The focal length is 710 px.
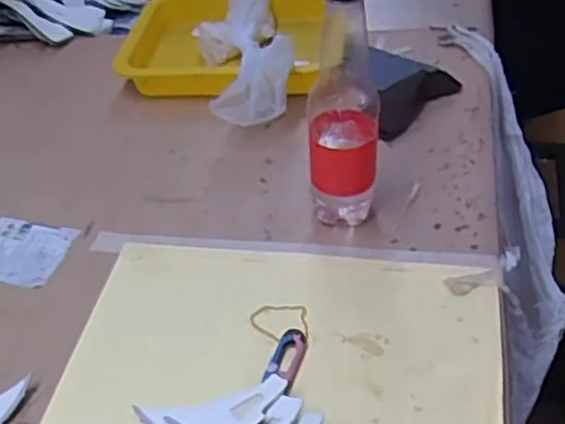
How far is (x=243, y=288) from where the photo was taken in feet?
1.844

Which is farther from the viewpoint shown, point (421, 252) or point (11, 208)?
point (11, 208)

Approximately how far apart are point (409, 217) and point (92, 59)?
46.6cm

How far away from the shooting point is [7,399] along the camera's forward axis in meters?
0.497

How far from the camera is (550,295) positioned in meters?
0.819

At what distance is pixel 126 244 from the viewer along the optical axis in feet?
2.001

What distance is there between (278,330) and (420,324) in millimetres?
105

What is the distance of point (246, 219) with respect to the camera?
0.622m

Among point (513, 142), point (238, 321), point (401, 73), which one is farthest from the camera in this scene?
point (513, 142)

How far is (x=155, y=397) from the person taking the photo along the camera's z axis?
1.620 feet

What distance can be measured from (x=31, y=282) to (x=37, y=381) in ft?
0.348

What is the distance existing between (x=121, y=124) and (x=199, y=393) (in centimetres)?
35.8

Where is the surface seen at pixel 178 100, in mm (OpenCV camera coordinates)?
(-114, -121, 770)

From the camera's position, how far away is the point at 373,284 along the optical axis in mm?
560

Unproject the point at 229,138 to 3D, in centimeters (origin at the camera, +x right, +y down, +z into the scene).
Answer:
(-5.2, -7.2, 70.0)

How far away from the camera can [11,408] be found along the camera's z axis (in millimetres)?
493

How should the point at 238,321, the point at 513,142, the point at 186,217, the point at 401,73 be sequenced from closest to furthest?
the point at 238,321 < the point at 186,217 < the point at 401,73 < the point at 513,142

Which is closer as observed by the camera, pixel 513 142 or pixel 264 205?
pixel 264 205

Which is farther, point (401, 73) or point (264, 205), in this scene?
point (401, 73)

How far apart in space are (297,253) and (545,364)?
333mm

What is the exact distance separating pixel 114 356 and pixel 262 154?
0.258 meters

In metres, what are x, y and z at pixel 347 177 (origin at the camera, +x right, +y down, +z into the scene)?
(0.051, -0.027, 0.563)

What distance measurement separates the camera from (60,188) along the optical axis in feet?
2.252
